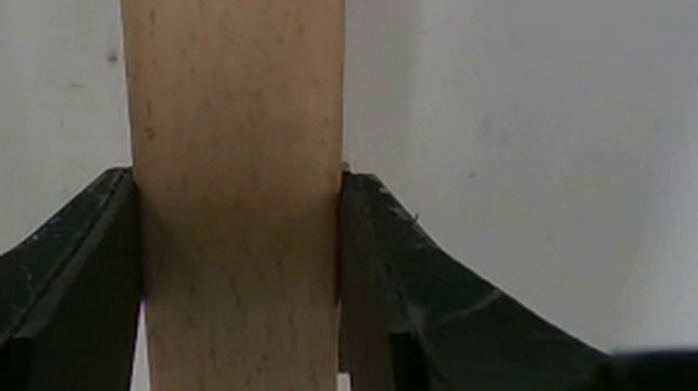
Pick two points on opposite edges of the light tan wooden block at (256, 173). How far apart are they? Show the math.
Physical span ≈ 2.9 cm
Endpoints: (136, 173), (339, 173)
Apparent span = 339 − 136 = 203 px
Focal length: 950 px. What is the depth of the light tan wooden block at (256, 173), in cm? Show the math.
Distance = focal length × physical span / apparent span = 950 × 2.9 / 203 = 13.6 cm
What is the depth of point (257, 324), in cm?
14.5
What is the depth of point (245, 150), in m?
0.134
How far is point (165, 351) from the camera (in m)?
0.147
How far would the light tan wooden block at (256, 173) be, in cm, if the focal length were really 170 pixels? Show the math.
Distance = focal length × physical span / apparent span = 170 × 2.9 / 203 = 2.4 cm
